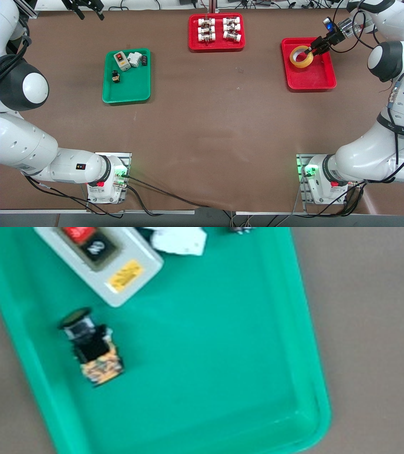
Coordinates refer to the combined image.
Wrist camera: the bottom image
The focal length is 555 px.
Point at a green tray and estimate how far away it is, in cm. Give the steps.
Location: (209, 374)
Edges: (18, 356), (298, 266)
Apparent span = √((298 − 18)² + (356 − 266)²) = 294 px
True span ≈ 26.5 cm
Distance from the camera = focal length × true span / apparent span = 555 × 26.5 / 294 = 50.0 cm
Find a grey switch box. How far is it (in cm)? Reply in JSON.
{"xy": [96, 243], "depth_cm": 45.2}
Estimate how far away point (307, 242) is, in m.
0.528
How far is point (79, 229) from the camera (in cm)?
44.6
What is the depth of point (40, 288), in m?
0.504
